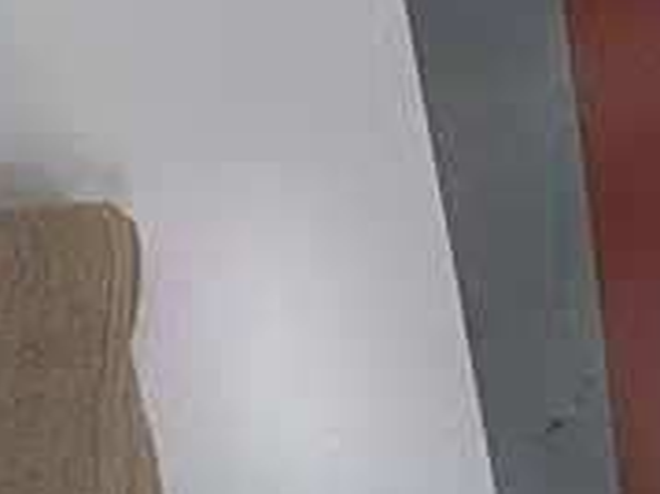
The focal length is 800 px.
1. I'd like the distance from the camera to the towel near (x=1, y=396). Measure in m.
0.299 m.
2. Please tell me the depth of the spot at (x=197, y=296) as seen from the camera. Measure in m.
0.384 m.
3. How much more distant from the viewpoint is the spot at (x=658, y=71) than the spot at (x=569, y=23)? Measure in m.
0.370 m.
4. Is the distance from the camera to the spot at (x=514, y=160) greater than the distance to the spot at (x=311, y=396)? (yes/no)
Yes.
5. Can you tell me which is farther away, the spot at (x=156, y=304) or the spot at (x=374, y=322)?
The spot at (x=374, y=322).
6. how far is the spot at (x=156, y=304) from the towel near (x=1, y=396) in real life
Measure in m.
0.088 m.
